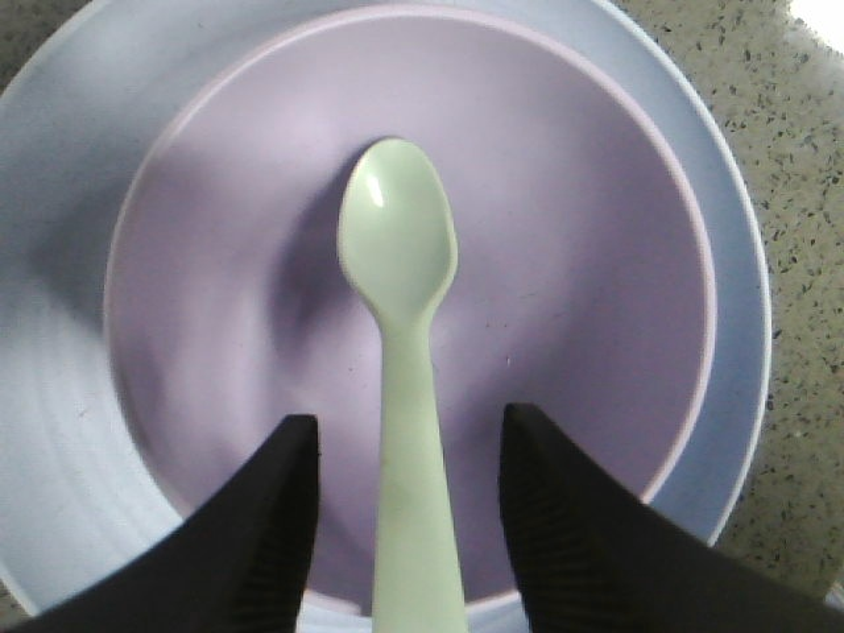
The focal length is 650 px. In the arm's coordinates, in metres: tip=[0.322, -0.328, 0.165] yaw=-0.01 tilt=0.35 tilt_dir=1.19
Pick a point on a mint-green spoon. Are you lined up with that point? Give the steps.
Mint-green spoon: pixel (397, 243)
Spot straight below the gripper: (388, 412)
Gap right in the picture ≈ 0.007 m
Gap up in the picture ≈ 0.039 m
Picture right, in the arm's axes = (cos(yaw), sin(yaw)) = (cos(-0.01), sin(-0.01)) = (1.000, -0.010)
Picture up, in the arm's axes = (-sin(yaw), cos(yaw)) = (0.010, 1.000)
Move = gap right × picture right + gap up × picture up = 0.007 × (1.000, -0.010) + 0.039 × (0.010, 1.000) = (0.007, 0.039) m
Target = tip + move = (0.322, -0.328) + (0.007, 0.039) = (0.329, -0.289) m
Distance to move = √(0.007² + 0.039²) = 0.040 m
Lined up (within 0.02 m)? 0.040 ≥ 0.02, so no
